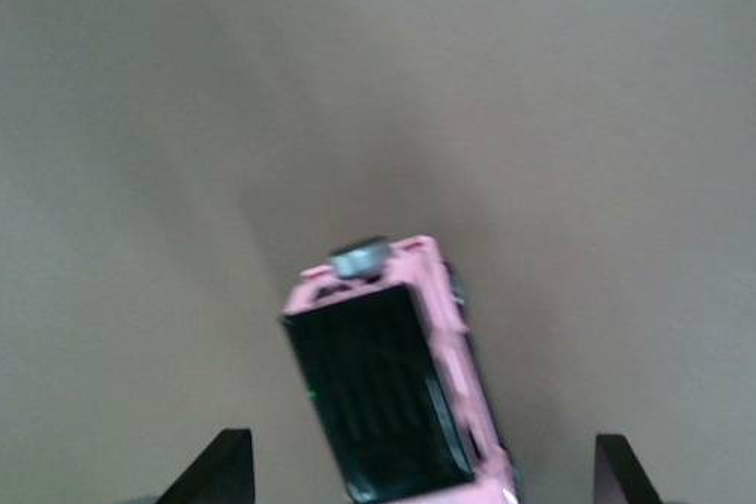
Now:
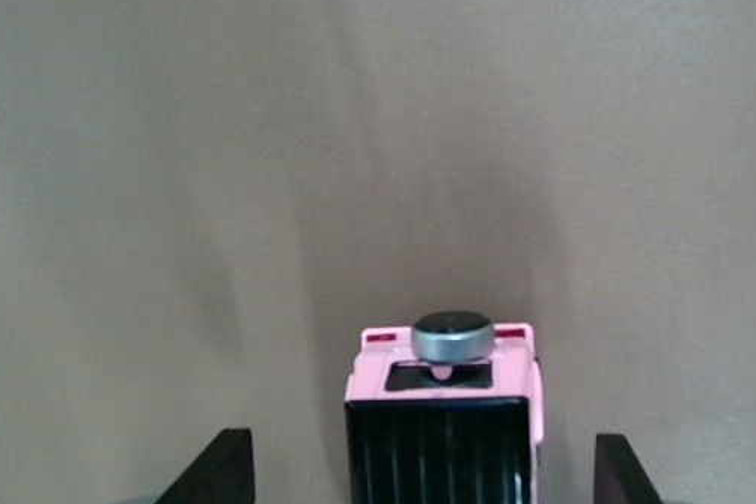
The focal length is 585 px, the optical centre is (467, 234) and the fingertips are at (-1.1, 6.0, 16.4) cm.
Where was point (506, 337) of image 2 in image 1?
[408, 249]
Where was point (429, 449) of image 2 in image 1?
[350, 337]
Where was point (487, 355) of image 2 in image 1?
[387, 263]
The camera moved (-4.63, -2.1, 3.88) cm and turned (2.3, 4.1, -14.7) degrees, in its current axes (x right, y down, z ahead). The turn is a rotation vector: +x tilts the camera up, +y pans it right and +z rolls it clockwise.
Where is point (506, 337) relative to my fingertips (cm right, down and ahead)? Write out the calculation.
In image 1: (408, 249)
Lens distortion: small
With the camera's turn undone = (408, 249) rotated by (-2.3, -4.1, 14.7) degrees = (361, 252)
Shift in x = 361 − 506 = -145 px
Pixels from centre = 361 − 467 = -106 px
Depth = (focal length × move right − pixels from centre × move ahead) ÷ shift = (585 × (-4.63) − (-106) × 3.88) ÷ (-145) = (-2708.55 − (-411.28)) ÷ (-145) = -2297.27 ÷ (-145) = 15.8 cm
Right of the camera = (x − centre x) × depth ÷ focal length = (506 − 467) × 15.8 ÷ 585 = 1.1 cm
Down from the camera = (y − centre y) × depth ÷ focal length = (337 − 234) × 15.8 ÷ 585 = 2.8 cm
Offset = (right, down, depth) − fingertips = (1.1, 2.8, 15.8) − (-1.1, 6.0, 16.4) = (2.2, -3.2, -0.6) cm
Is that point where the fingertips would close? no
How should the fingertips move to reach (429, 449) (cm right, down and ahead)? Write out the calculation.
In image 1: (350, 337)
Lens distortion: small
With the camera's turn undone = (350, 337) rotated by (-2.3, -4.1, 14.7) degrees = (279, 324)
Shift in x = 279 − 429 = -150 px
Pixels from centre = 279 − 467 = -188 px
Depth = (focal length × move right − pixels from centre × move ahead) ÷ shift = (585 × (-4.63) − (-188) × 3.88) ÷ (-150) = (-2708.55 − (-729.44)) ÷ (-150) = -1979.11 ÷ (-150) = 13.2 cm
Right of the camera = (x − centre x) × depth ÷ focal length = (429 − 467) × 13.2 ÷ 585 = -0.9 cm
Down from the camera = (y − centre y) × depth ÷ focal length = (449 − 234) × 13.2 ÷ 585 = 4.9 cm
Offset = (right, down, depth) − fingertips = (-0.9, 4.9, 13.2) − (-1.1, 6.0, 16.4) = (0.2, -1.1, -3.2) cm
Is that point where the fingertips would close? maybe
